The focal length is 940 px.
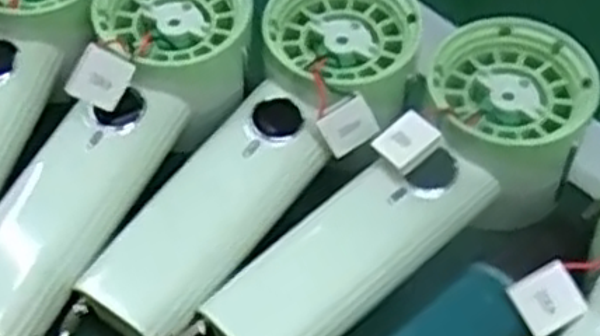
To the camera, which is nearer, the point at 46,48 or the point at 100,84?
the point at 100,84

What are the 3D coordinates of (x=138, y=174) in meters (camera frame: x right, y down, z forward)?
(-0.061, 0.002, 0.354)

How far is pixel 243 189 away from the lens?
0.352 metres

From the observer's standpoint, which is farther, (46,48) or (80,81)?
(46,48)

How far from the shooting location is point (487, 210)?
373mm

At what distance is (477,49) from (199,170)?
11.9 centimetres

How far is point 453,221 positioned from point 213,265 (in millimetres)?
90

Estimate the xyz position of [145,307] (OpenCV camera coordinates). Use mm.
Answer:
(-55, 50, 333)

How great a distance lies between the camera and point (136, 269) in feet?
1.105

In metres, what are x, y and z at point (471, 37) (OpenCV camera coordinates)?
(0.067, -0.051, 0.372)

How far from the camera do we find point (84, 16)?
1.234 ft

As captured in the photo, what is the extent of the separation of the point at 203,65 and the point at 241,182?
0.050m

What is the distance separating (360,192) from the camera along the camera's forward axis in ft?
1.144

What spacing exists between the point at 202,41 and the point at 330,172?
0.073 m

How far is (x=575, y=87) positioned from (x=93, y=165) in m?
0.185

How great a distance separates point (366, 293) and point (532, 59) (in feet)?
0.390

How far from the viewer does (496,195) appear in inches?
14.35

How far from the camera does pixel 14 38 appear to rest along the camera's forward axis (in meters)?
0.381

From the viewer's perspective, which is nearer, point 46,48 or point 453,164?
point 453,164

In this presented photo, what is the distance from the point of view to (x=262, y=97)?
0.370 m

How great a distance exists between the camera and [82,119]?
14.06 inches
